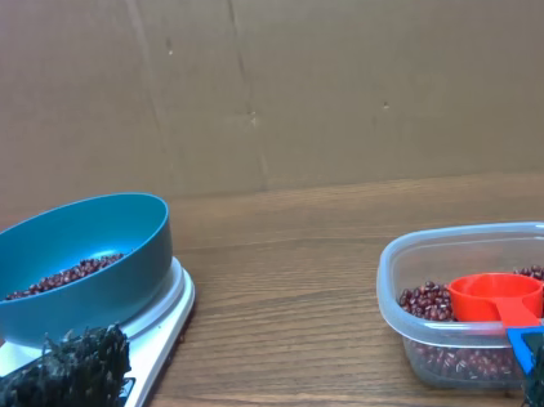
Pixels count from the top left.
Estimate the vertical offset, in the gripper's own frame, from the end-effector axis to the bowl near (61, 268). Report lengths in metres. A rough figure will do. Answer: 0.17 down
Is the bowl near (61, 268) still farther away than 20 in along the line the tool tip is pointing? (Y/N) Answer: N
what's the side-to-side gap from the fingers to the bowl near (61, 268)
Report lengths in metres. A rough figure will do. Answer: 0.27 to the left
